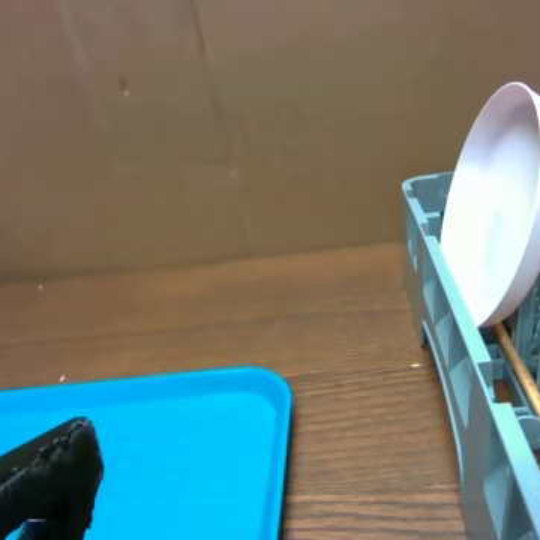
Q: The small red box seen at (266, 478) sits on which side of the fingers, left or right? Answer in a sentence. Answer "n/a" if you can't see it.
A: n/a
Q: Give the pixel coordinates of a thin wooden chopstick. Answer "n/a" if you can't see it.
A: (530, 396)
